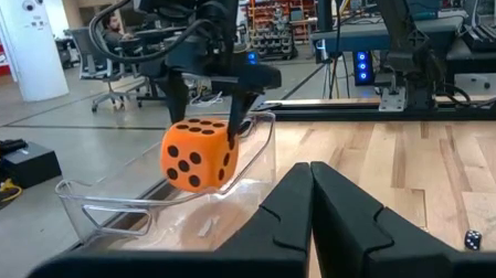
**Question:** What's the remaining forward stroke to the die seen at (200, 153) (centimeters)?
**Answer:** Around 31.6 centimeters to go.

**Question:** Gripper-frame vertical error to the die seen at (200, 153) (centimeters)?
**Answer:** Move 15.0 centimeters down.

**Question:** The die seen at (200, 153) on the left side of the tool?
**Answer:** yes

